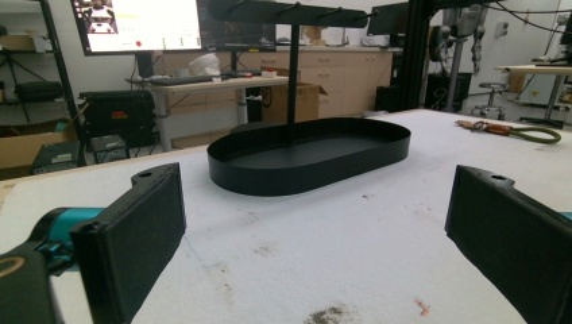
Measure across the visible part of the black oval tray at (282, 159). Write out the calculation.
Physical size ≈ 25.4 cm
Edges: (209, 170), (408, 142)
Size in pixels = √((408 - 209)² + (170 - 142)²) = 201 px
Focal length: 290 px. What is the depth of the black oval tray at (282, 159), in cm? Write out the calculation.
Depth = focal length × physical size / size in pixels = 290 × 25.4 / 201 = 36.6 cm
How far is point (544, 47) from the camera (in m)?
3.54
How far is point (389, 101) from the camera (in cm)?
329.6
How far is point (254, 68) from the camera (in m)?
2.56
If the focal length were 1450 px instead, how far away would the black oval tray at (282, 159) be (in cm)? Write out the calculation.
Depth = focal length × physical size / size in pixels = 1450 × 25.4 / 201 = 183.2 cm
